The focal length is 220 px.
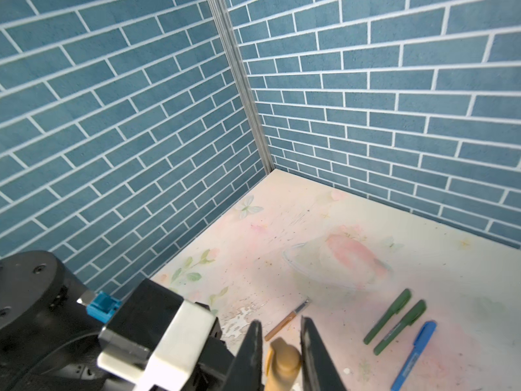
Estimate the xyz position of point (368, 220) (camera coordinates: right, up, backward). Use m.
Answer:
(0.304, -0.066, -0.590)

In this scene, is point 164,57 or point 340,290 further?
point 164,57

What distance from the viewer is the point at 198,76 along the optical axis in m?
0.689

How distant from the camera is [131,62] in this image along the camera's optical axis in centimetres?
57.9

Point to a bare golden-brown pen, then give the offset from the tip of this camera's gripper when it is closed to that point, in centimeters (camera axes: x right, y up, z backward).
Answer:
[286,319], offset (5.2, -19.9, -37.4)

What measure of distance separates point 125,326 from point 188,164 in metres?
0.676

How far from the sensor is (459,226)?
49.2 centimetres

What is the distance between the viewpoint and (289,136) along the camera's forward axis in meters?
0.774

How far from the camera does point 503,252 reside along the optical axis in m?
0.420

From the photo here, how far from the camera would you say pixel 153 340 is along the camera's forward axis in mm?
104

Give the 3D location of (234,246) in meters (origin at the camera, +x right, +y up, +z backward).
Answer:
(-0.076, -0.150, -0.683)

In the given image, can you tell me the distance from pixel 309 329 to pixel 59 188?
2.226ft

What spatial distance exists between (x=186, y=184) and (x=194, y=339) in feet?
2.248

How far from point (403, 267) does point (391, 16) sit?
46.5cm

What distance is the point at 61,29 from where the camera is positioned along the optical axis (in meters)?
0.494

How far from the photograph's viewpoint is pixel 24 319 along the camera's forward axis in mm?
124

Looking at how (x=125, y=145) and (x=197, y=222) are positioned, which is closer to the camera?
(x=125, y=145)

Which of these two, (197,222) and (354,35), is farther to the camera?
(197,222)
